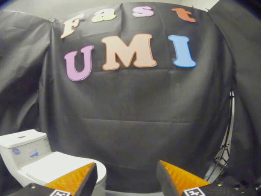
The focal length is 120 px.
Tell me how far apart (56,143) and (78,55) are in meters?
0.89

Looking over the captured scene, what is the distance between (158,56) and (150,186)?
43.55 inches

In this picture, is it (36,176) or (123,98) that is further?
(123,98)

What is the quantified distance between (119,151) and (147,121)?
0.31 meters

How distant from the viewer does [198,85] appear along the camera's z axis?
0.72 meters

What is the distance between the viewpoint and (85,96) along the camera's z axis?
34.82 inches

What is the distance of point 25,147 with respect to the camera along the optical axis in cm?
48.2

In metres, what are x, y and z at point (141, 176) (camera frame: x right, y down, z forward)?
(0.084, 0.647, 0.721)

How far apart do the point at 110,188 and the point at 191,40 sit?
1532 mm

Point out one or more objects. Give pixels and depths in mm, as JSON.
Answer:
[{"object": "toilet lid", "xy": [53, 165], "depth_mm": 510}]

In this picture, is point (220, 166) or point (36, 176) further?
point (220, 166)

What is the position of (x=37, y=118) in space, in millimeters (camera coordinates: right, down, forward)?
(-805, 167, 831)

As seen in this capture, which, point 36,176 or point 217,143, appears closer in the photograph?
point 36,176

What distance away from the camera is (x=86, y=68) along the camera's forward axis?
2.862ft

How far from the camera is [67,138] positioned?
894mm

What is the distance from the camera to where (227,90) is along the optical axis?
2.342 feet

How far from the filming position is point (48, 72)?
938 mm

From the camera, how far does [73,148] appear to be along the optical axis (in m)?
0.87
